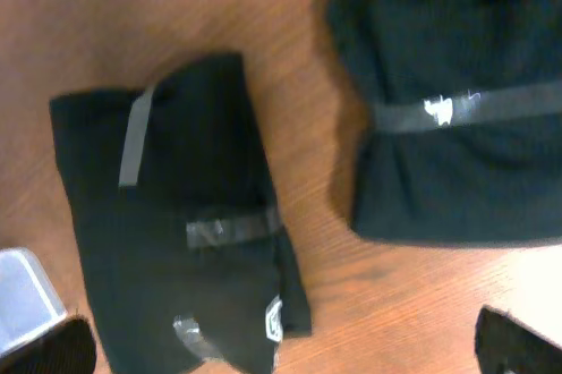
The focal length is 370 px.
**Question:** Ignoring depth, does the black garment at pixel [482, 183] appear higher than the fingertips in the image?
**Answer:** Yes.

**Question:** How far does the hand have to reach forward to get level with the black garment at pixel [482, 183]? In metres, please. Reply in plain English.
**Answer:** The approach depth from the fingertips to the black garment at pixel [482, 183] is about 0.089 metres.

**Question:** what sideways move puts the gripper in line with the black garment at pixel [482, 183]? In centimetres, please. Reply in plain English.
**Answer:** The arm's lateral step to align the jaws with the black garment at pixel [482, 183] is 10.0 centimetres right.

